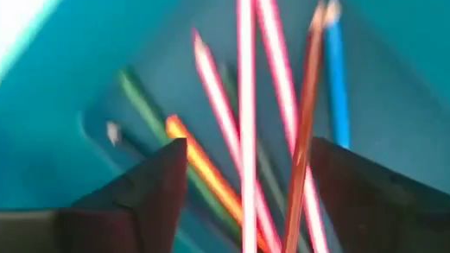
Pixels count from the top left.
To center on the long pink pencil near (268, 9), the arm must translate right.
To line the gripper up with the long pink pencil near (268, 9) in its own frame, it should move 12 millimetres to the right and 52 millimetres up.
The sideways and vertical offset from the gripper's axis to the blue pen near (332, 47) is 44 millimetres to the right and 33 millimetres up.
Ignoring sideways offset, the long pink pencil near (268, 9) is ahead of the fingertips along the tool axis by 53 millimetres.
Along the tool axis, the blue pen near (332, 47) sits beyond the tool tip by 46 millimetres.
